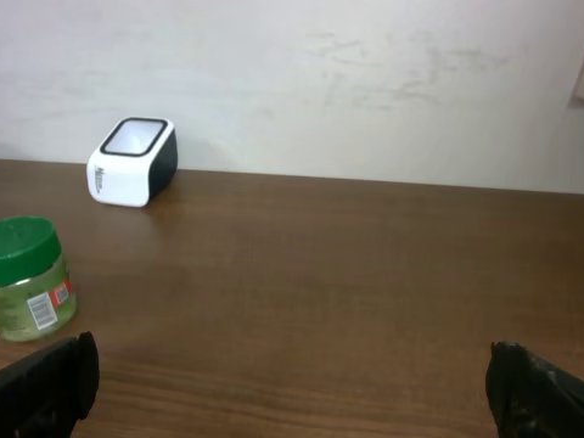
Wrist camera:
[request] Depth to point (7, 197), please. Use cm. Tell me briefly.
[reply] The camera sees point (7, 197) at a depth of 54.1 centimetres.
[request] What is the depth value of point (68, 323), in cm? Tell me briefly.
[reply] The range from the camera to point (68, 323) is 33.7 centimetres.
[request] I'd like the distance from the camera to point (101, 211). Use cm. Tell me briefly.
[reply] The camera is separated from point (101, 211) by 51.4 centimetres.
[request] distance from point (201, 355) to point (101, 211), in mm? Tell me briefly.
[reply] The distance from point (201, 355) to point (101, 211) is 296 millimetres.
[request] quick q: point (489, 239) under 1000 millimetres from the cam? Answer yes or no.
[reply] yes
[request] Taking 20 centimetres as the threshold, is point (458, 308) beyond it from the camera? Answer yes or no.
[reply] yes
